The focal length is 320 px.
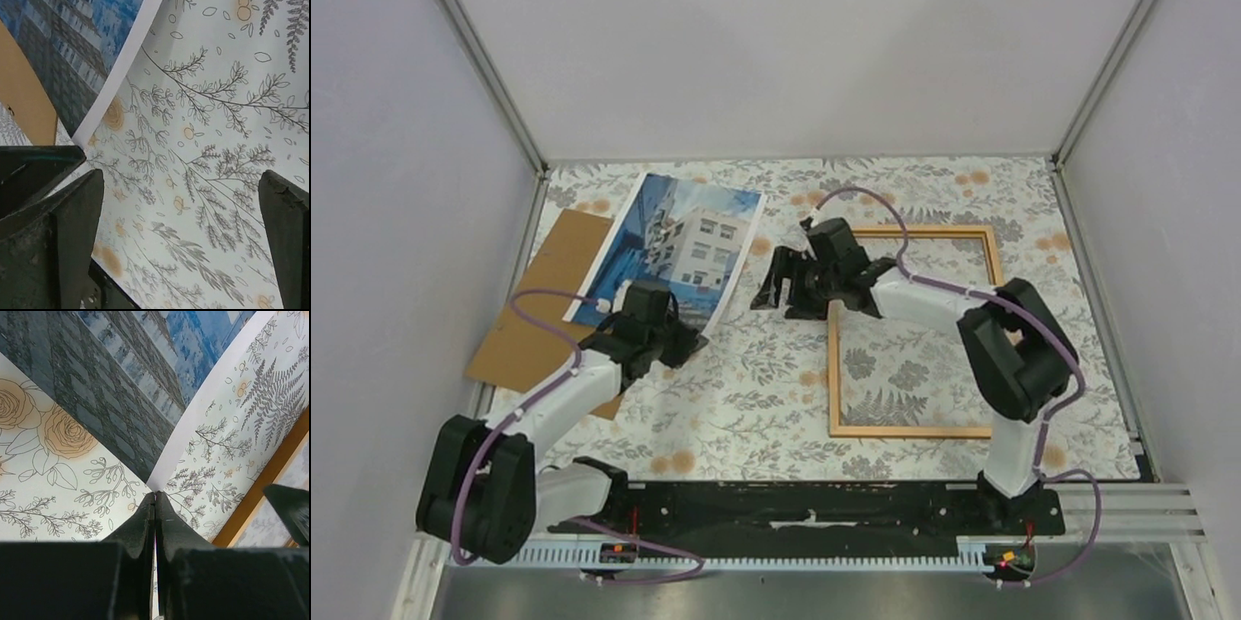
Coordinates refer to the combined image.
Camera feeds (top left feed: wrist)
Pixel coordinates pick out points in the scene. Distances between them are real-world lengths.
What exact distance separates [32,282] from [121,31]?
18.7 cm

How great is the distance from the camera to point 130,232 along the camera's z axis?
1.154ft

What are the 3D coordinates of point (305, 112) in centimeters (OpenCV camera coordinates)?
(8.2, -2.3, 16.9)

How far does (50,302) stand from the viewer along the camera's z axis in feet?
0.317

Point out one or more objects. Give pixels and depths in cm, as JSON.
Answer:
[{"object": "board", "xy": [0, 64], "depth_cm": 45.7}]

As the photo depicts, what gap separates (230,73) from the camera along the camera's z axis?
0.195 meters

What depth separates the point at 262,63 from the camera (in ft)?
0.583

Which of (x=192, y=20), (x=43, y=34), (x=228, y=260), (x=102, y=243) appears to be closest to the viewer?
(x=192, y=20)

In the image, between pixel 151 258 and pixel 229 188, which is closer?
pixel 229 188

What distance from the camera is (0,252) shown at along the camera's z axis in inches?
2.81

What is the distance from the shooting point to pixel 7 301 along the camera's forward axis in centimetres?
7.4

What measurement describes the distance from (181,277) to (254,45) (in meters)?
0.225

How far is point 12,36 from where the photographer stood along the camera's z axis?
0.392 m

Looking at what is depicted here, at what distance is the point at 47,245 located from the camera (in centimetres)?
9.4

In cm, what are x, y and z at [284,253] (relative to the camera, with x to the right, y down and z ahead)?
(4.6, 3.5, 11.3)

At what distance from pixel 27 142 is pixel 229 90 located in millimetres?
367

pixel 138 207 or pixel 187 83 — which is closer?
pixel 187 83

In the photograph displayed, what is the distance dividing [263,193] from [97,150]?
233mm
